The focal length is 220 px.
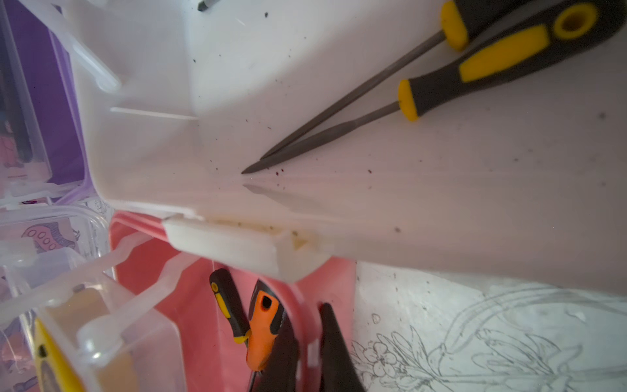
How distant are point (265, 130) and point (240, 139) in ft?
0.084

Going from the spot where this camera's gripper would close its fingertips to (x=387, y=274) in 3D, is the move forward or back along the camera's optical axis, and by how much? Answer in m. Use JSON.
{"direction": "forward", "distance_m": 0.034}

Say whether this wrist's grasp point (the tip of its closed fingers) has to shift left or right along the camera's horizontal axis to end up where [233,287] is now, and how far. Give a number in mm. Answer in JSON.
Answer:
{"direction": "left", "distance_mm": 61}

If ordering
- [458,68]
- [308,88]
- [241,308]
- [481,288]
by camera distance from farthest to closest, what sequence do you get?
1. [241,308]
2. [308,88]
3. [481,288]
4. [458,68]

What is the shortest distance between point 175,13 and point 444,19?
18.9 cm

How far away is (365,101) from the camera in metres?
0.119

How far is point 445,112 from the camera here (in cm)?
10.1

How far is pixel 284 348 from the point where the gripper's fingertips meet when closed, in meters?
0.027

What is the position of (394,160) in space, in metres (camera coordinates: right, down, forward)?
(0.046, -0.016, 0.117)

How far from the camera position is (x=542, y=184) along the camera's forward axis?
8.9 cm

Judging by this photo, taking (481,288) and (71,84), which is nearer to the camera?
(481,288)

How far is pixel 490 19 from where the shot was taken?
0.079 m

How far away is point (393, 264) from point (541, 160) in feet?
0.253

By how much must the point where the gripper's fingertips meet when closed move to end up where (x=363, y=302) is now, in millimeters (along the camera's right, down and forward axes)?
(35, 15, 46)

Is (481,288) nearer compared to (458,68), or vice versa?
(458,68)

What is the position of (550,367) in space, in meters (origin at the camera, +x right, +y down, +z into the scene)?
(0.109, 0.073, 0.098)

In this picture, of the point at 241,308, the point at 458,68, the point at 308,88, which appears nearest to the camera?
the point at 458,68

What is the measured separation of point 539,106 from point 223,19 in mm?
188

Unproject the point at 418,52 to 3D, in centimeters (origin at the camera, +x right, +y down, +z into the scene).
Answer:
(5.0, -6.0, 10.0)

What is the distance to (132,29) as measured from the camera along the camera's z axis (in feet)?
0.476

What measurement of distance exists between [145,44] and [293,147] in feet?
0.407

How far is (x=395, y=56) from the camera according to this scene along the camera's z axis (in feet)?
0.354

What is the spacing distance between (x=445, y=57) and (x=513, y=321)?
0.386 ft

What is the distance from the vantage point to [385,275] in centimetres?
13.0

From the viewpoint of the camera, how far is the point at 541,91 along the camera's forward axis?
0.085 meters

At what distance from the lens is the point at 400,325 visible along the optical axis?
0.131 metres

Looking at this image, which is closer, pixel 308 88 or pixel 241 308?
pixel 308 88
